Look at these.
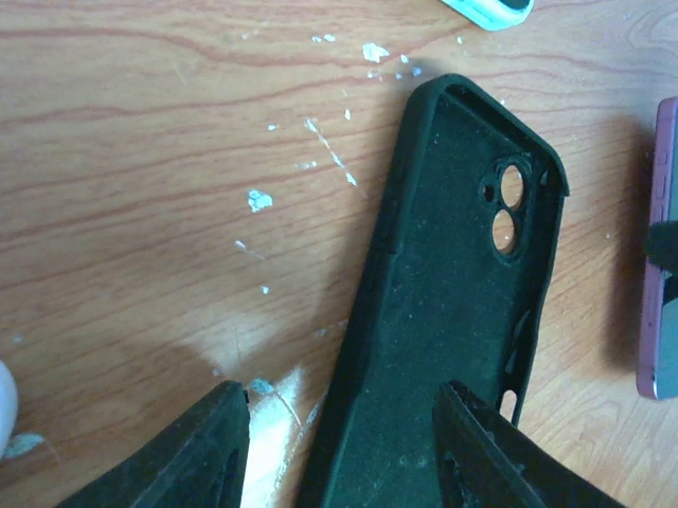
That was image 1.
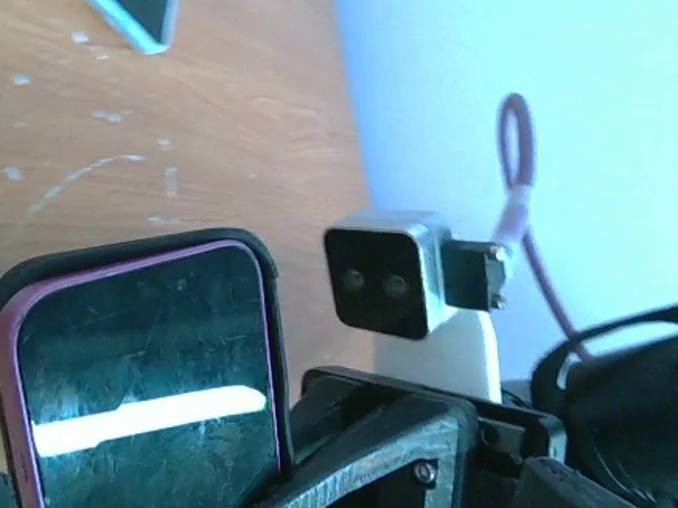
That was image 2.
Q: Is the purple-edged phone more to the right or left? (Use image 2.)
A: Left.
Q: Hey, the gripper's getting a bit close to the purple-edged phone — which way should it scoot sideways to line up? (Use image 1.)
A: Right.
